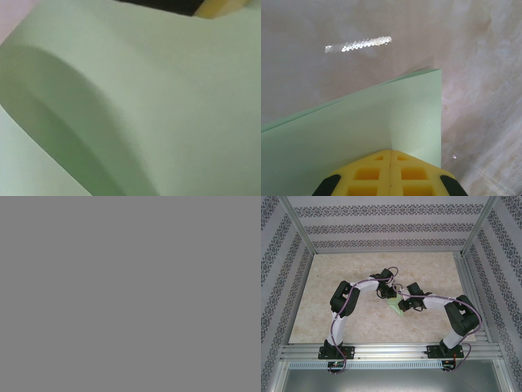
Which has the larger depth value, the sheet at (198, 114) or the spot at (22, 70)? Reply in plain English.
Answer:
the spot at (22, 70)
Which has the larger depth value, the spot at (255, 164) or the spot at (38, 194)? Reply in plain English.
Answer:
the spot at (38, 194)
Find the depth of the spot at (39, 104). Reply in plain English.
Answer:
Its depth is about 128 mm.
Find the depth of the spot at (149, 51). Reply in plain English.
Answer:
It's 116 mm away.
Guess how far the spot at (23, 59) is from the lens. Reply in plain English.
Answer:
The camera is 132 mm from the spot at (23, 59).
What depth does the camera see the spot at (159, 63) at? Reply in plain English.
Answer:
115 mm from the camera.
